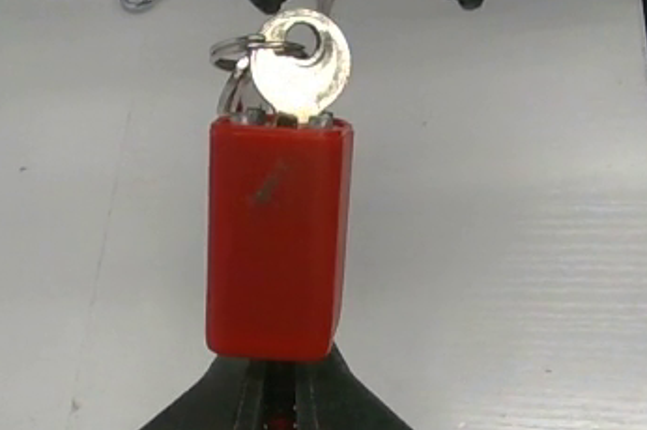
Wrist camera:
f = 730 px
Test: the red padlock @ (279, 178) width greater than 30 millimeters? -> nope
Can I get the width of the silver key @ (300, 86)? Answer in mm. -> approximately 15 millimeters
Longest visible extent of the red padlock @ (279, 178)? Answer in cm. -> approximately 3.0 centimeters
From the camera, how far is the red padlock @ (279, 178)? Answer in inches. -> approximately 3.5 inches
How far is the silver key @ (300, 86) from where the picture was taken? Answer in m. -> approximately 0.101 meters
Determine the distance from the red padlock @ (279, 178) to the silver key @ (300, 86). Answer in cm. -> approximately 1.8 centimeters
